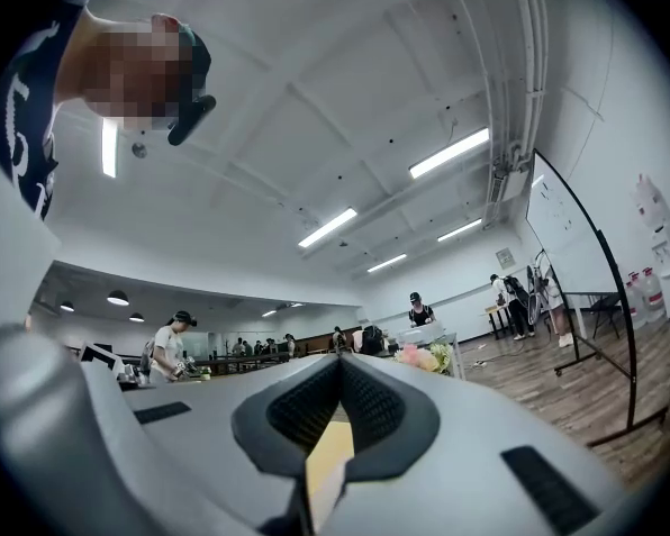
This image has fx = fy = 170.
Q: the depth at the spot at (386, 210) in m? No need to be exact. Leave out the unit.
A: 3.5
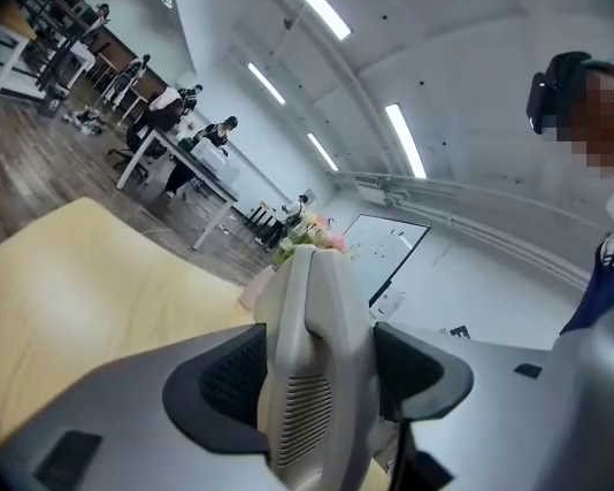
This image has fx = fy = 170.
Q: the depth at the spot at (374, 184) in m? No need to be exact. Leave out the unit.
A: 3.8
